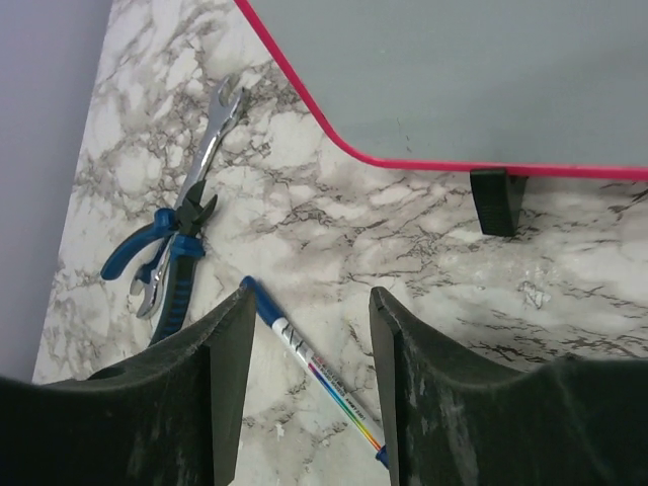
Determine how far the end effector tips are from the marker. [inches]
About 3.4 in
